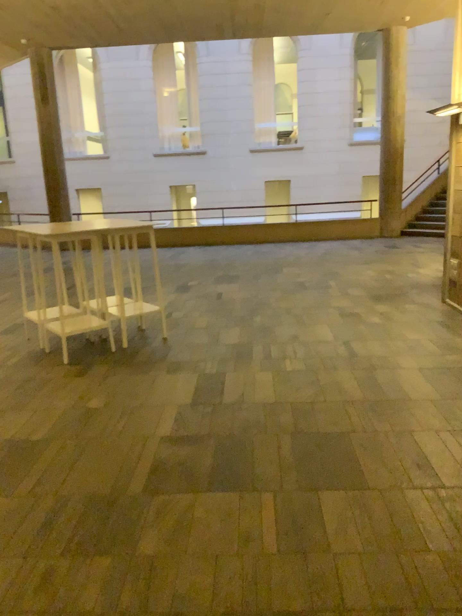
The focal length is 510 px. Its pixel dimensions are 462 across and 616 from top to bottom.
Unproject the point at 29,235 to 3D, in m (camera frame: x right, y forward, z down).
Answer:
(-1.73, 4.42, -0.56)

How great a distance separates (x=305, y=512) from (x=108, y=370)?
244cm

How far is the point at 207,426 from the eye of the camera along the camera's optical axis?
3328mm

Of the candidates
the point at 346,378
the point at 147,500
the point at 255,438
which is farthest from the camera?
the point at 346,378

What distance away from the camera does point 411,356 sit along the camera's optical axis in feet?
14.4

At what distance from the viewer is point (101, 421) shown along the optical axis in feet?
11.3

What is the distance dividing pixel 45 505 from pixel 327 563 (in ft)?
4.60

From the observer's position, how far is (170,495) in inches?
103

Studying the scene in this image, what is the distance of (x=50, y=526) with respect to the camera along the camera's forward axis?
94.8 inches

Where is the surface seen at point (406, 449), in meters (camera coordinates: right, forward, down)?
(1.00, 2.92, 0.84)

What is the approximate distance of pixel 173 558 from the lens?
2168 mm

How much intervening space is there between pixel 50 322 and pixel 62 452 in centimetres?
207

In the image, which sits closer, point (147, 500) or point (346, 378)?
point (147, 500)

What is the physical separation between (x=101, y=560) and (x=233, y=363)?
7.88 feet

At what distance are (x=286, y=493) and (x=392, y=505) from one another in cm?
51

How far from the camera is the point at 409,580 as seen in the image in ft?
6.53

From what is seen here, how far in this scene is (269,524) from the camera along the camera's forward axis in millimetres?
2350

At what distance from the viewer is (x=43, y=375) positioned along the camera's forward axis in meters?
4.36

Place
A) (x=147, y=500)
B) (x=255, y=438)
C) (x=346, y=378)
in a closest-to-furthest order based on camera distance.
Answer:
(x=147, y=500) < (x=255, y=438) < (x=346, y=378)

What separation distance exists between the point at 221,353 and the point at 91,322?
50.0 inches

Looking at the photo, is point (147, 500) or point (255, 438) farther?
point (255, 438)

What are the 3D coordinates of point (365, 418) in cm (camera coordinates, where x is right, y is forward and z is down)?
(88, 332, 76)
